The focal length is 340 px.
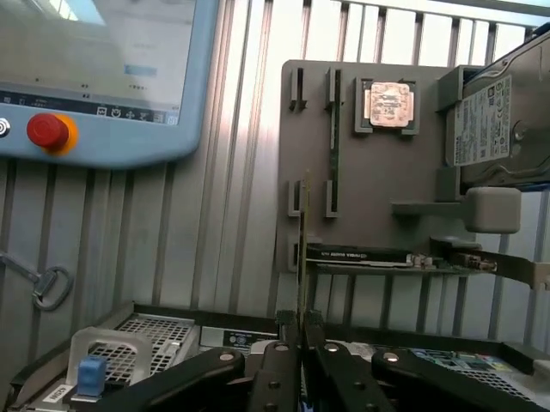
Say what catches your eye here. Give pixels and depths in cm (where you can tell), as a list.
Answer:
- dark expansion card (361, 255): 27.3 cm
- ram (302, 249)

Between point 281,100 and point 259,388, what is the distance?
0.305m

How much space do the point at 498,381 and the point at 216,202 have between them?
30.0 centimetres

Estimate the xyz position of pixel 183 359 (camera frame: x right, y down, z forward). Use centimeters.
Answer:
(-7.1, 11.7, 26.3)

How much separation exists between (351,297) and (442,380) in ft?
0.903

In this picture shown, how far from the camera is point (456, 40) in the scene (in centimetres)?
35.9

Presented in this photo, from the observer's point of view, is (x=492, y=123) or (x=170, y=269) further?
(x=170, y=269)

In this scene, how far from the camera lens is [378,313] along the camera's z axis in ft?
1.166

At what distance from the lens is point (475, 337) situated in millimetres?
358

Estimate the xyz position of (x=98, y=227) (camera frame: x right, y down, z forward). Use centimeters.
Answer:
(-17.9, 1.7, 34.2)

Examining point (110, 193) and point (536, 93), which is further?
point (110, 193)

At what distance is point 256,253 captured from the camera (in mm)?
347

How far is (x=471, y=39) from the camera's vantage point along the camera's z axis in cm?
35.7

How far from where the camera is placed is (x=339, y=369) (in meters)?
0.092

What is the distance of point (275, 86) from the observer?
13.69 inches

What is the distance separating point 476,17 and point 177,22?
311mm

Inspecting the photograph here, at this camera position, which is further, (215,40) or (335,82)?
(215,40)

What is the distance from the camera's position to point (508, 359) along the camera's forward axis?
1.076ft
